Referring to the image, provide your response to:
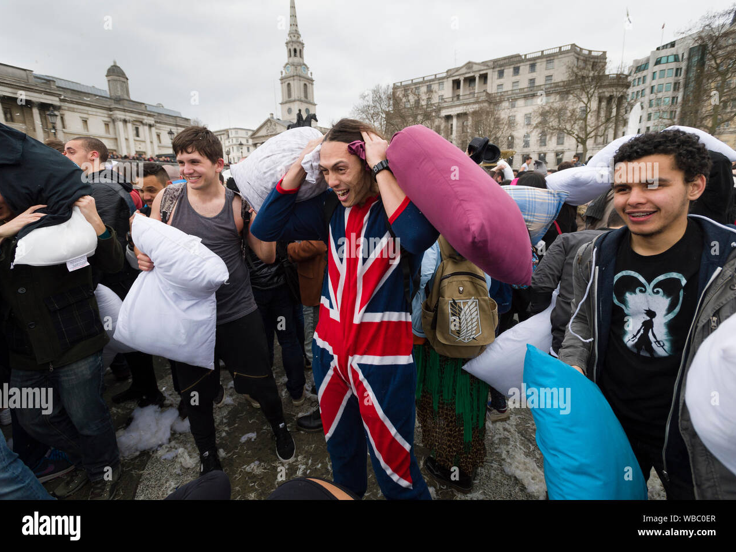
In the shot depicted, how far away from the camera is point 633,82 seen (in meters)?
52.7

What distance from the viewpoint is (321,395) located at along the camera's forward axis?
64.4 inches

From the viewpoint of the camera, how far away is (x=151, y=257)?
6.14 feet

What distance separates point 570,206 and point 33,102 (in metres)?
57.5

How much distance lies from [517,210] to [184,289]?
5.68ft

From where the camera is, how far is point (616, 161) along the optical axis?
4.81ft

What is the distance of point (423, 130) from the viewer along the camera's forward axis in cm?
127

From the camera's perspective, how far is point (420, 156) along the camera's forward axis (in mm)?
1204

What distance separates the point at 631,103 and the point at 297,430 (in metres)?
43.1

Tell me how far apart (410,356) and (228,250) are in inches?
54.5

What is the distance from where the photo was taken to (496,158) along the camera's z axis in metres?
1.83

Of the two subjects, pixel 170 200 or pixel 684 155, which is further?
pixel 170 200

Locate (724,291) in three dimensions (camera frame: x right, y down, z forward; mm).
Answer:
(1234, 54, 1148)

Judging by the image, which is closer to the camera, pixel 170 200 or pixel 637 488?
pixel 637 488

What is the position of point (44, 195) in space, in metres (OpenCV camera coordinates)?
(-1.74, -0.43, 1.80)

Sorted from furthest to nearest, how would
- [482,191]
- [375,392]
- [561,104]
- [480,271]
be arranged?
1. [561,104]
2. [480,271]
3. [375,392]
4. [482,191]

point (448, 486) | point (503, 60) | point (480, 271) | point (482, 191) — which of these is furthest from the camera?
point (503, 60)

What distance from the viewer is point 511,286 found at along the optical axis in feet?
7.99

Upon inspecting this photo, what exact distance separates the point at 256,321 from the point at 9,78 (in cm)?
5704

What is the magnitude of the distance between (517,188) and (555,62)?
202ft

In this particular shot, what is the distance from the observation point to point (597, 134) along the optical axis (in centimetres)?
3163

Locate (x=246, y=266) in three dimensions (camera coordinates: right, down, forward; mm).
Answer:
(-865, -70, 2362)
